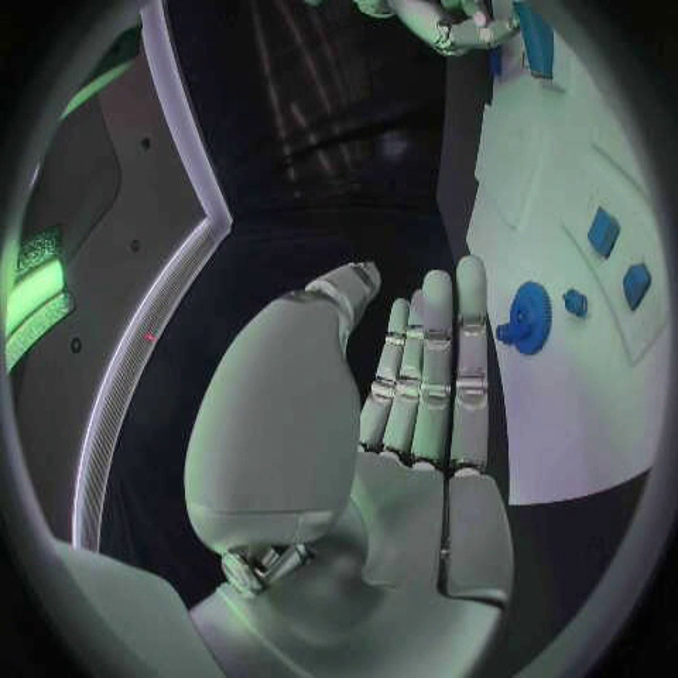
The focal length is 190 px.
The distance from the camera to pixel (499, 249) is 19.7 centimetres.
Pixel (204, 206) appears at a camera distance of 117.8 centimetres.
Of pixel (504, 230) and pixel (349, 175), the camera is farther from pixel (349, 175).
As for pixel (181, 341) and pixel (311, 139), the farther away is pixel (311, 139).
